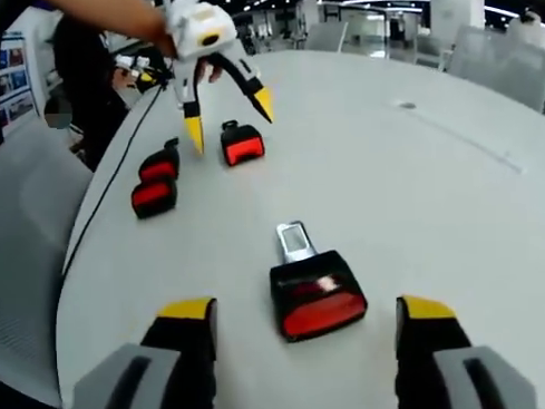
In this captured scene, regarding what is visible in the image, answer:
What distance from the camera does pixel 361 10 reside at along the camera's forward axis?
395.1cm

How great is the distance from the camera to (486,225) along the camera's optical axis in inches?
5.86

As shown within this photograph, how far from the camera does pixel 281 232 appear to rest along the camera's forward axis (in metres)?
0.18

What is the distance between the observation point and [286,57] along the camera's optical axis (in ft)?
3.57

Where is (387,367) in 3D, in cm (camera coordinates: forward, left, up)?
(9.9, -6.2, -9.4)

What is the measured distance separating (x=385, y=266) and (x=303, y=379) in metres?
0.10

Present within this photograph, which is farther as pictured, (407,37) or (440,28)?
(407,37)

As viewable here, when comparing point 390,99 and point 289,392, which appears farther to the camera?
point 390,99

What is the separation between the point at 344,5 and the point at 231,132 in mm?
6383

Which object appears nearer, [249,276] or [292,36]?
[249,276]

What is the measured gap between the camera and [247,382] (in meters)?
0.11

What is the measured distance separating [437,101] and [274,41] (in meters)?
5.99

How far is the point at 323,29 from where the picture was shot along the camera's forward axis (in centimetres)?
135.3

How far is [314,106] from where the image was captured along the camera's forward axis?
16.12 inches

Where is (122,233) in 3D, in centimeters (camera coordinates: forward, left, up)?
(22.4, 17.0, -3.3)

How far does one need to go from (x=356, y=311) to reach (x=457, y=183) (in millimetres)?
195

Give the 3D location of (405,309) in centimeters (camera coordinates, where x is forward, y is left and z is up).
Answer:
(8.4, -5.7, -4.7)

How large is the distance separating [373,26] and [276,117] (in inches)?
240.35

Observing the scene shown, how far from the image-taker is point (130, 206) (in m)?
0.26

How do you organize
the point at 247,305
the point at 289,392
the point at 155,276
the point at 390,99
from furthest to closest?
the point at 390,99
the point at 155,276
the point at 247,305
the point at 289,392

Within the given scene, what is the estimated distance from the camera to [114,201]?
0.28 metres

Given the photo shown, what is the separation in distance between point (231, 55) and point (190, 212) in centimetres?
20.7

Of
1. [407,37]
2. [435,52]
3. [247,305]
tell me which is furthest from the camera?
[407,37]
